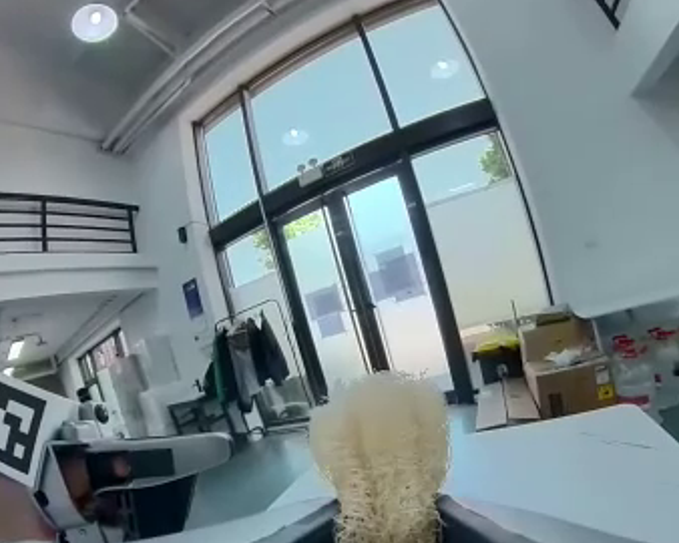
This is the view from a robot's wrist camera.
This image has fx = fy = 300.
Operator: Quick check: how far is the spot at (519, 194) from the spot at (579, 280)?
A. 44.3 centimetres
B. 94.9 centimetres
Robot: B.
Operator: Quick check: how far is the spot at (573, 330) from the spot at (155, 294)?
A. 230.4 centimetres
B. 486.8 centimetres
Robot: B.
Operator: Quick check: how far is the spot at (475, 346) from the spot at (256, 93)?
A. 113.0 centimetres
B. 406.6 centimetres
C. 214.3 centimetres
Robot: B.
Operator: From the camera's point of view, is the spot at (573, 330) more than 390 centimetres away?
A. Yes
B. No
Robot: B.
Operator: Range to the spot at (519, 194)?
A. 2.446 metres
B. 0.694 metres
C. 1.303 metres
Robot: A.
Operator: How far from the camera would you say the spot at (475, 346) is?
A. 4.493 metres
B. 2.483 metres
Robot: B.
